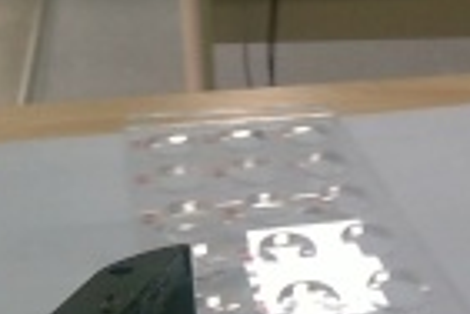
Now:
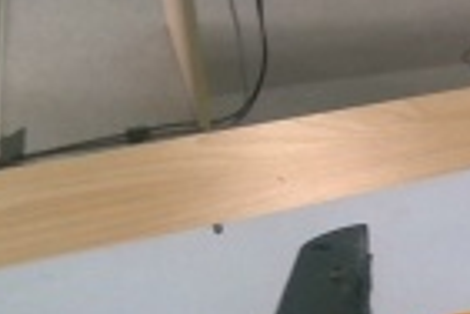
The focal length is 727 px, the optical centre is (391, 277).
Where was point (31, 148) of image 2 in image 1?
hidden
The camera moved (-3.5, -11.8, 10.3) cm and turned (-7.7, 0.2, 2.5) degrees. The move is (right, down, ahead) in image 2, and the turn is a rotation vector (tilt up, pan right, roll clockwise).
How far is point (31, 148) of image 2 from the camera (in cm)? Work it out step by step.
Match in image 1: hidden, so can't triangulate
Depth ~ 151.4 cm
